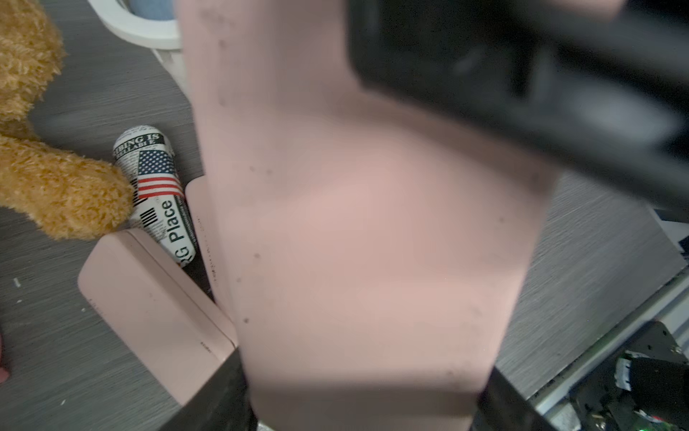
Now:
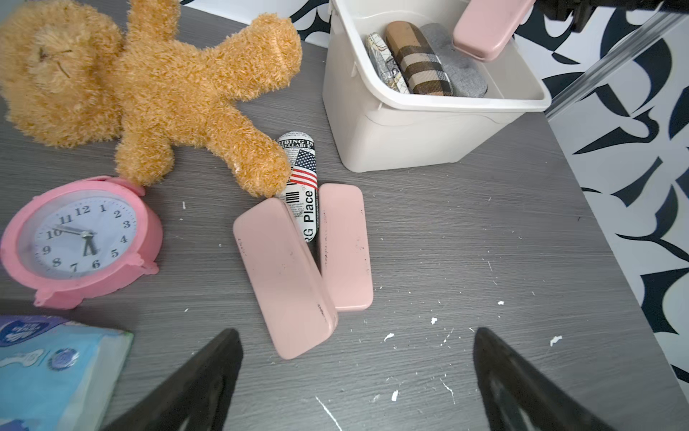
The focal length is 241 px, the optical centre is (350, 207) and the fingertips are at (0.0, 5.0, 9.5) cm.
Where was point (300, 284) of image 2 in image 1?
[174, 325]
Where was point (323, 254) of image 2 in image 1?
[209, 270]
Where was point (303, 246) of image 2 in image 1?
[165, 279]
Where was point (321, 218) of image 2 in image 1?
[196, 227]
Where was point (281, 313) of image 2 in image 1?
[166, 365]
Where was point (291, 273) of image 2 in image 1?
[160, 316]
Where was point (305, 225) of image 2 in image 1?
[174, 245]
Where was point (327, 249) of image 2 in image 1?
[212, 262]
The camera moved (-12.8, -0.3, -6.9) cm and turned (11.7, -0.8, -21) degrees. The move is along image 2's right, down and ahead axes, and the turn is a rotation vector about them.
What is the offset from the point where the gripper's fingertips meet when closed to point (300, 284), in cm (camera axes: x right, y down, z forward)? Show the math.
Match in image 1: (174, 325)
Lens distortion: small
Corrected for the turn = (174, 325) rotated by (-11.7, 0.8, 21) degrees = (120, 309)
Shift in x = 120 - 300 = -180 px
Pixels from centre = 120 - 350 = -230 px
Depth = (focal length * move right - pixels from centre * move ahead) / shift = (241 * (-12.8) - (-230) * (-6.9)) / (-180) = (-3084.8 - 1587) / (-180) = -4671.8 / (-180) = 26.0 cm
Right of the camera ≈ -5.4 cm
Down from the camera ≈ 7.7 cm
Offset = (right, down, depth) - fingertips = (-5.4, 7.7, 26.0) - (0.0, 5.0, 9.5) = (-5.4, 2.7, 16.5) cm
Would the fingertips close on that exact spot? no
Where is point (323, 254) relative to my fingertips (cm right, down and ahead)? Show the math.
Match in image 1: (209, 270)
Lens distortion: small
Corrected for the turn = (209, 270) rotated by (-11.7, 0.8, 21) degrees = (183, 265)
Shift in x = 183 - 323 = -140 px
Pixels from centre = 183 - 350 = -167 px
Depth = (focal length * move right - pixels from centre * move ahead) / shift = (241 * (-12.8) - (-167) * (-6.9)) / (-140) = (-3084.8 - 1152.3) / (-140) = -4237.1 / (-140) = 30.3 cm
Right of the camera ≈ -3.4 cm
Down from the camera ≈ 5.5 cm
Offset = (right, down, depth) - fingertips = (-3.4, 5.5, 30.3) - (0.0, 5.0, 9.5) = (-3.4, 0.5, 20.8) cm
Would the fingertips close on that exact spot? no
